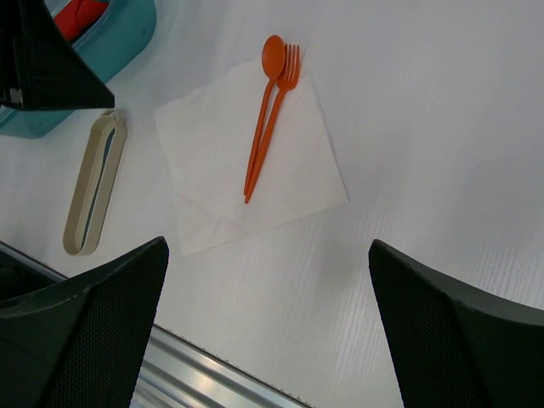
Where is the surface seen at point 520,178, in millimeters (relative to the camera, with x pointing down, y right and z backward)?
(-20, 203, -271)

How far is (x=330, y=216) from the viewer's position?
329 mm

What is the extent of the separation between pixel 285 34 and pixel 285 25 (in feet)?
0.035

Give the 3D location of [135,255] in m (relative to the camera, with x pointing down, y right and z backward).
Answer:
(0.018, -0.049, -0.117)

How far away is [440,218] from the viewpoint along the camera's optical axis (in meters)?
0.290

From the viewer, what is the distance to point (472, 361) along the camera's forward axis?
7.2 centimetres

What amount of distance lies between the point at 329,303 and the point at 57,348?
0.272 meters

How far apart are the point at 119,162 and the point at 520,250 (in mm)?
460

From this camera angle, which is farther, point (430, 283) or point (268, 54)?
point (268, 54)

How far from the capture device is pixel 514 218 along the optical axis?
0.269m

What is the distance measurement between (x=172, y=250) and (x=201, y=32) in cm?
27.9

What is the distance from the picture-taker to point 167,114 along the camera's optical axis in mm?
430

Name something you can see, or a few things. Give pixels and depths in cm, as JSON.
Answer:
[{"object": "fork", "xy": [289, 71], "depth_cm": 36.0}, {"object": "spoon", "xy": [272, 55], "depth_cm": 36.2}]

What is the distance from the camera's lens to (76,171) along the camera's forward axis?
0.486 m

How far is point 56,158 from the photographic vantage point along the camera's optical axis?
0.509 meters

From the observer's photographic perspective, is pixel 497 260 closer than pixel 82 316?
No

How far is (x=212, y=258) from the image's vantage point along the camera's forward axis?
0.376 metres

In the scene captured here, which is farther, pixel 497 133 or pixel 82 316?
pixel 497 133
